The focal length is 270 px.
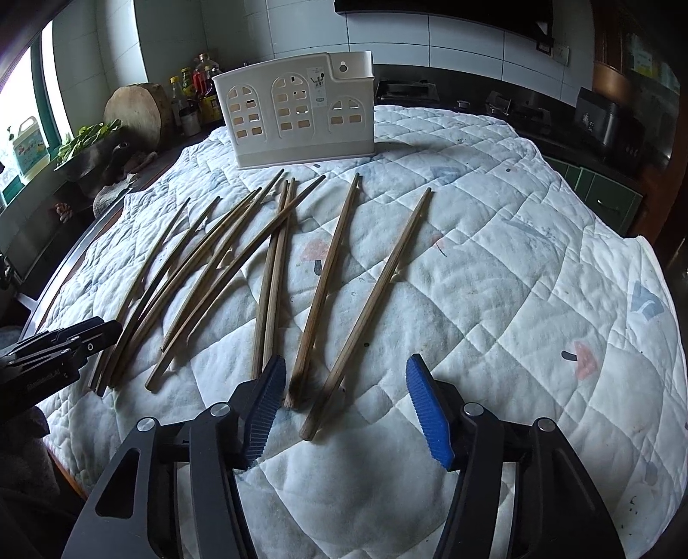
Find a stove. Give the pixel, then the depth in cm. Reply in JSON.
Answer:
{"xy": [409, 90], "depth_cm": 64.7}

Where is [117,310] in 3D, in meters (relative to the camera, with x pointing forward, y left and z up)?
(0.178, 0.208, -0.016)

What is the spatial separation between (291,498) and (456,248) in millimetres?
194

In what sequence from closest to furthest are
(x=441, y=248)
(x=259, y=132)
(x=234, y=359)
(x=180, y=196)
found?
(x=234, y=359) → (x=441, y=248) → (x=259, y=132) → (x=180, y=196)

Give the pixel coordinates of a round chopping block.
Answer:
[138, 112]

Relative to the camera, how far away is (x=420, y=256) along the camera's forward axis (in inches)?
7.26

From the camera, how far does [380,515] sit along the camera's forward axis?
0.279 feet

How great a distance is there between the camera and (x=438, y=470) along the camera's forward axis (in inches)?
3.80

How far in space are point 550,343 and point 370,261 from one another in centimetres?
13.8

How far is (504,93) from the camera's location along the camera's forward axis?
2.368 feet

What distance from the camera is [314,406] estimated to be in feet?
0.40

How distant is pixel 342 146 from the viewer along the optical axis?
0.29 meters

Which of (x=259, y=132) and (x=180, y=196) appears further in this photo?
(x=180, y=196)

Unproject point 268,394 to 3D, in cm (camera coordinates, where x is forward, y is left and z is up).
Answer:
(9.3, 2.8, -3.9)

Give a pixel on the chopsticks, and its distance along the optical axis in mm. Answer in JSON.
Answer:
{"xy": [241, 258], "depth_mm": 187}

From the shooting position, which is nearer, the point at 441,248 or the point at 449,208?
the point at 441,248

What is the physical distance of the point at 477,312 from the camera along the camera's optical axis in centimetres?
15.0

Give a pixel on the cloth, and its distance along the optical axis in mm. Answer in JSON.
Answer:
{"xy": [516, 280], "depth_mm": 164}

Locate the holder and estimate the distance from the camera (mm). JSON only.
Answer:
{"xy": [296, 112], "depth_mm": 254}

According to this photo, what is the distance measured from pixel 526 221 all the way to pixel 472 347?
0.529ft

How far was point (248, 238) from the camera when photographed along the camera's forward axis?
0.701ft

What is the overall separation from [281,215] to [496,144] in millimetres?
384
